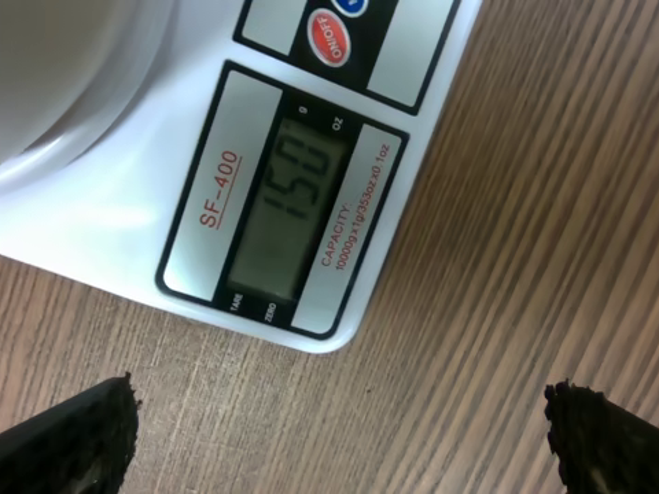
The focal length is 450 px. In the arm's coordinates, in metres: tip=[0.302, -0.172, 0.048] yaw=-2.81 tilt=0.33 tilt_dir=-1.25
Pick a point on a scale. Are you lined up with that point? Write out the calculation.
Scale: pixel (120, 235)
Spot straight below the gripper: (350, 338)
Error right in the picture ~ -0.065 m
Error up in the picture ~ 0.032 m
Picture right, in the arm's axes = (cos(yaw), sin(yaw)) = (cos(-2.81), sin(-2.81)) = (-0.946, -0.326)
Picture up, in the arm's axes = (-sin(yaw), cos(yaw)) = (0.326, -0.946)
Move = error right * picture right + error up * picture up = -0.065 * (-0.946, -0.326) + 0.032 * (0.326, -0.946) = (0.072, -0.009) m
New position = tip + move = (0.302, -0.172) + (0.072, -0.009) = (0.374, -0.181) m
Distance to move = sqrt(0.072**2 + (-0.009)**2) = 0.073 m
Lined up (within 0.02 m)? 0.073 >= 0.02, so no
